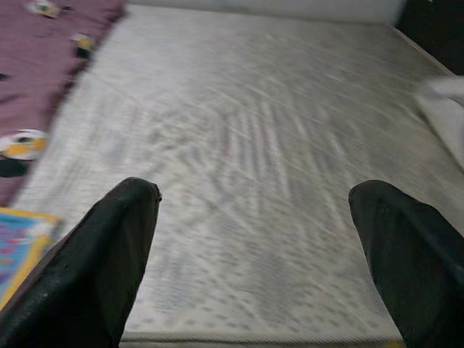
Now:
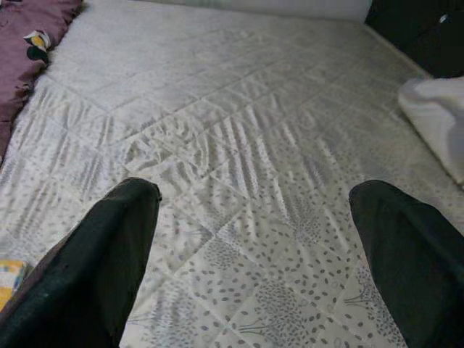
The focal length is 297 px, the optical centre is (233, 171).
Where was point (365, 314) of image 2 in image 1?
[352, 286]
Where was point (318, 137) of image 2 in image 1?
[330, 131]
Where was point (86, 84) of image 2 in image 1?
[121, 79]
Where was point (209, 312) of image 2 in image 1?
[207, 270]
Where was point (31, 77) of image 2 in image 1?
[74, 73]
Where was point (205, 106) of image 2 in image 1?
[225, 100]
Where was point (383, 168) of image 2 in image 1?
[392, 162]
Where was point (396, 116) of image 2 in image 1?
[414, 115]
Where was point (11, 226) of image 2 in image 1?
[52, 190]
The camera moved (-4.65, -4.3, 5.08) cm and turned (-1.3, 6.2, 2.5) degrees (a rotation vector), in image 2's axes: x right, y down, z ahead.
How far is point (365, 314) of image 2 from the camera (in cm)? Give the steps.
In image 1: (352, 286)
Lens distortion: small
With the camera's turn undone = (352, 286) rotated by (1.3, -6.2, -2.5) degrees = (320, 270)
Disparity in x = 320 - 365 = -45 px
Pixels from centre = 320 - 233 = 87 px
Depth = (focal length * move right - pixels from centre * move ahead) / disparity = (297 * (-4.65) - 87 * 5.08) / (-45) = (-1381.05 - 441.96) / (-45) = -1823.01 / (-45) = 40.5 cm
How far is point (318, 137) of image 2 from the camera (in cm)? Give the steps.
In image 1: (330, 131)
Lens distortion: small
With the camera's turn undone = (330, 131) rotated by (1.3, -6.2, -2.5) degrees = (294, 122)
Disparity in x = 294 - 318 = -24 px
Pixels from centre = 294 - 233 = 61 px
Depth = (focal length * move right - pixels from centre * move ahead) / disparity = (297 * (-4.65) - 61 * 5.08) / (-24) = (-1381.05 - 309.88) / (-24) = -1690.93 / (-24) = 70.5 cm
